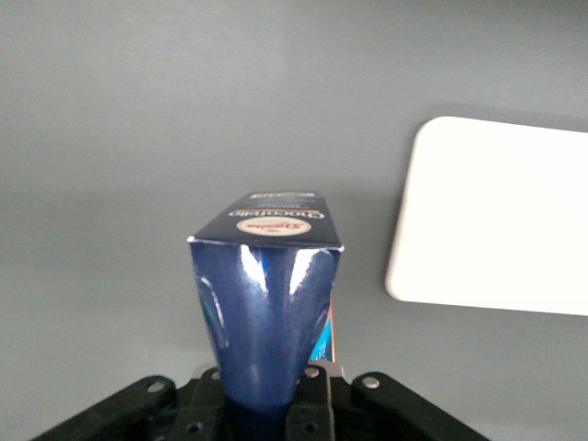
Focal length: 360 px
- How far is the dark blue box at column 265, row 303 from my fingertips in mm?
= 79
